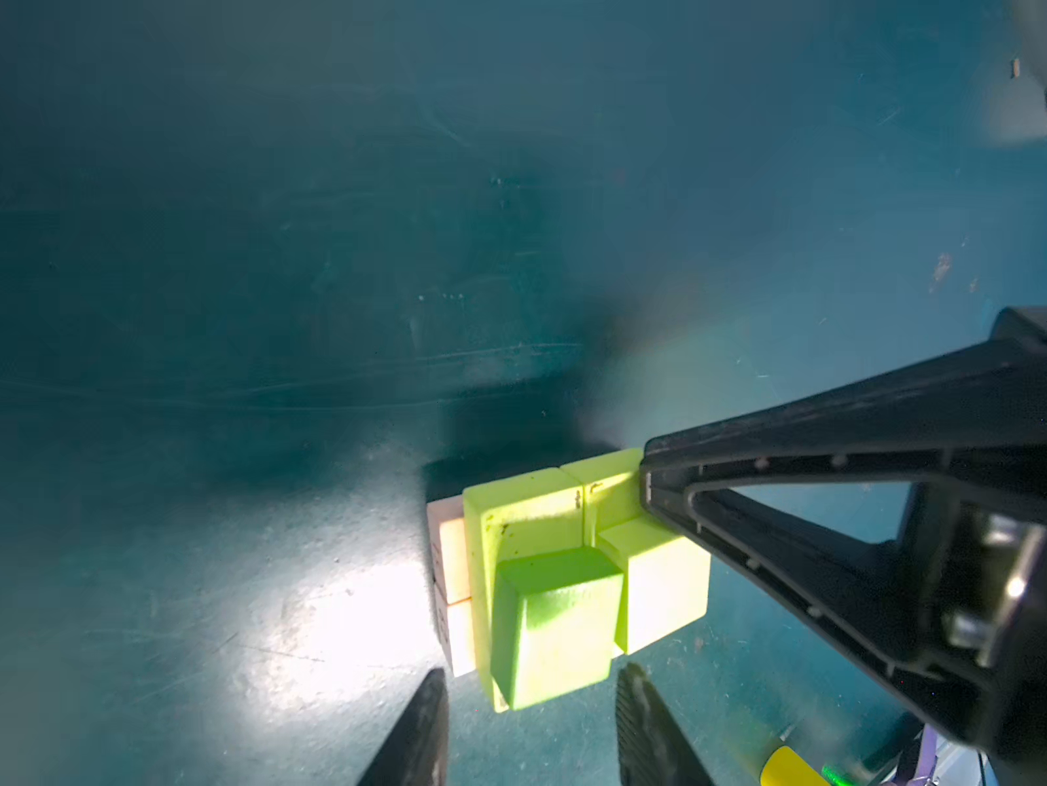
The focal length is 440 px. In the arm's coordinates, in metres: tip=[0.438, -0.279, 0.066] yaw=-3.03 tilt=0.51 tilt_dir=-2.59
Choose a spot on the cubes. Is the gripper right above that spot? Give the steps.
Cubes: pixel (555, 623)
Going straight down, the gripper lands at: (496, 631)
Gap right in the image ≈ 0.012 m
Gap up in the image ≈ 0.002 m
Image right, in the arm's axes = (cos(yaw), sin(yaw)) = (cos(-3.03), sin(-3.03)) = (-0.994, -0.111)
Image up, in the arm's axes = (-sin(yaw), cos(yaw)) = (0.111, -0.994)
Move = gap right × image right + gap up × image up = 0.012 × (-0.994, -0.111) + 0.002 × (0.111, -0.994) = (-0.012, -0.003) m
Goal = tip + move = (0.438, -0.279) + (-0.012, -0.003) = (0.426, -0.282) m
Length of the move = √((-0.012)² + (-0.003)²) = 0.012 m
Lined up (within 0.02 m)? 0.012 < 0.02, so yes
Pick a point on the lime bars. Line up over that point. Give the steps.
Lime bars: pixel (525, 511)
Going straight down, the gripper lands at: (496, 631)
Gap right in the image ≈ 0.011 m
Gap up in the image ≈ 0.025 m
Image right, in the arm's axes = (cos(yaw), sin(yaw)) = (cos(-3.03), sin(-3.03)) = (-0.994, -0.111)
Image up, in the arm's axes = (-sin(yaw), cos(yaw)) = (0.111, -0.994)
Move = gap right × image right + gap up × image up = 0.011 × (-0.994, -0.111) + 0.025 × (0.111, -0.994) = (-0.008, -0.026) m
Goal = tip + move = (0.438, -0.279) + (-0.008, -0.026) = (0.430, -0.305) m
Length of the move = √((-0.008)² + (-0.026)²) = 0.027 m
Already lined up (within 0.02 m)? 0.027 ≥ 0.02, so no
